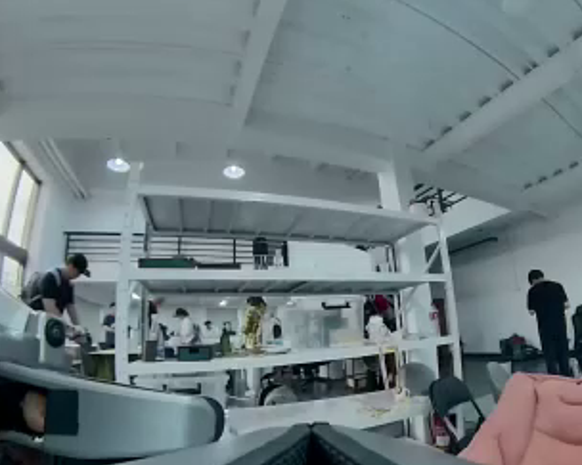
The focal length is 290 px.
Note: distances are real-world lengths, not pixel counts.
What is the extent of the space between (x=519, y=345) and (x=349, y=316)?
447.0cm

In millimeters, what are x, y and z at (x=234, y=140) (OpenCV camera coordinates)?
(-459, -752, 2344)

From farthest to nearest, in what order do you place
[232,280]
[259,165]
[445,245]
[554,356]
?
[259,165] > [554,356] > [445,245] > [232,280]

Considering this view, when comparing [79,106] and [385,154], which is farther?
[385,154]

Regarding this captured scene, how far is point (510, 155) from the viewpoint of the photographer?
281.2cm

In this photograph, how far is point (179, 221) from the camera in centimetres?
176.9

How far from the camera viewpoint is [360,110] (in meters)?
2.369

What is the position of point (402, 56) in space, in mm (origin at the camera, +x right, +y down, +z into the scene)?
(749, -1253, 1826)

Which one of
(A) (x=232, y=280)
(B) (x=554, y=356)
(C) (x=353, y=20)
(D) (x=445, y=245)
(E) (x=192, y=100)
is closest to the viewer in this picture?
(A) (x=232, y=280)

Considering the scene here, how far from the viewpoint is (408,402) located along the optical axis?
1.493 meters

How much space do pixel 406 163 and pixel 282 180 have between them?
2.835 meters

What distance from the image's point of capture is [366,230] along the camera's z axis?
207.9cm

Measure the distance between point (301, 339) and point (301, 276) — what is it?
0.365 metres

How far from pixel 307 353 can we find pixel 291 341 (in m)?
0.221

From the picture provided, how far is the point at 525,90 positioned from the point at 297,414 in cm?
287.2

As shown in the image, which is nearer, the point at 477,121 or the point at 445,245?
the point at 445,245

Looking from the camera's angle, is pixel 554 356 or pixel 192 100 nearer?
pixel 192 100

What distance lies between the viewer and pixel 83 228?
617.4cm

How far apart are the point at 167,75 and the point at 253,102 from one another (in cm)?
67.5

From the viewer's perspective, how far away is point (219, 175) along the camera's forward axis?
16.869ft

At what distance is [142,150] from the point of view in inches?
185.50

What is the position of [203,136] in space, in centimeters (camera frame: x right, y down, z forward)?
(-68.6, -76.4, 225.2)

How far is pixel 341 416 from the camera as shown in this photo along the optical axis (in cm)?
143.5
